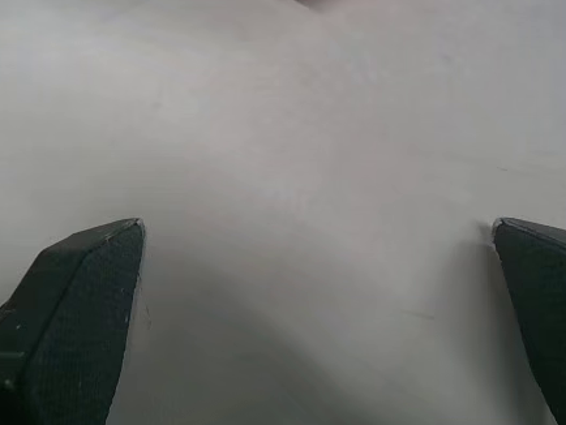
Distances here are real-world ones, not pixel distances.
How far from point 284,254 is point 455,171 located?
0.044 m

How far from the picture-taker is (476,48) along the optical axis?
0.136 m

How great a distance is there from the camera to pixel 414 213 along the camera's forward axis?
0.111 meters

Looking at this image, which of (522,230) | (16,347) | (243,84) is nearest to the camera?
(16,347)

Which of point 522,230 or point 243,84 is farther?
point 243,84

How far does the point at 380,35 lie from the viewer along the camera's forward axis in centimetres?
13.8

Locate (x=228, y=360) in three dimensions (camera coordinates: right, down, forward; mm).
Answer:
(-10, 27, 94)

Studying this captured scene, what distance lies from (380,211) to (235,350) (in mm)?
42

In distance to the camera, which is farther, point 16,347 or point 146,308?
point 146,308

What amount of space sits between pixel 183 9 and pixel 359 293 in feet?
0.308

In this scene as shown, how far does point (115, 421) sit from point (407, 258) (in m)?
0.063

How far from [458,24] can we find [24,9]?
12.0 centimetres

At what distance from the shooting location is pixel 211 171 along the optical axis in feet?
0.380

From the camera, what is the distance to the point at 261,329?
3.82 inches

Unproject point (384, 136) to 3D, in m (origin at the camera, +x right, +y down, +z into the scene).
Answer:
(0.024, -0.018, 0.122)

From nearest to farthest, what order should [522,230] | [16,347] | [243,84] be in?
1. [16,347]
2. [522,230]
3. [243,84]

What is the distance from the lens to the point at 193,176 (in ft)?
0.378

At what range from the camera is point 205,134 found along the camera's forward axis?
0.122 metres

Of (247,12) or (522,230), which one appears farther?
(247,12)

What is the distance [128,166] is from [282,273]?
0.144 feet

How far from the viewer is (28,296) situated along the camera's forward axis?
6.6 centimetres

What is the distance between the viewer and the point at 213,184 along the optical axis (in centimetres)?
11.4

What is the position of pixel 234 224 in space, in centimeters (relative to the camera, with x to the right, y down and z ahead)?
(-1.0, 0.3, 10.9)
